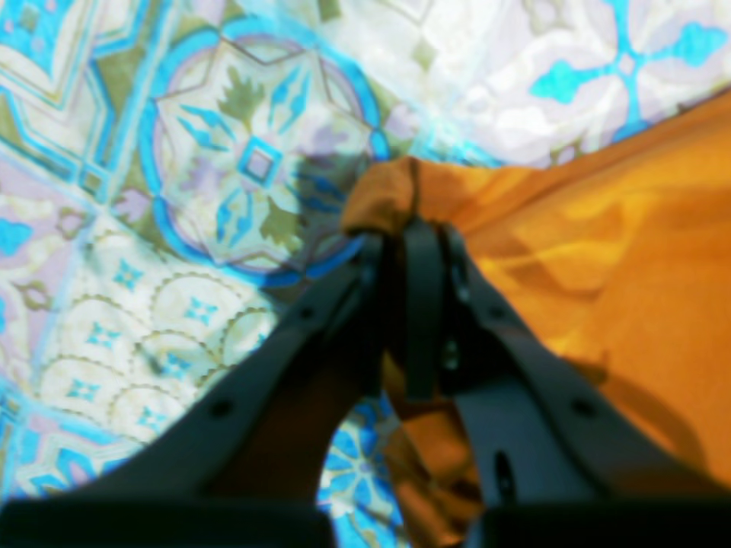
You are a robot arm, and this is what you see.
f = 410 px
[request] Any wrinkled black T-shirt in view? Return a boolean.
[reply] false
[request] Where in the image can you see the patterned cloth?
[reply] (145,189)
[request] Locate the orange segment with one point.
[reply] I can't tell, because I don't see any orange segment.
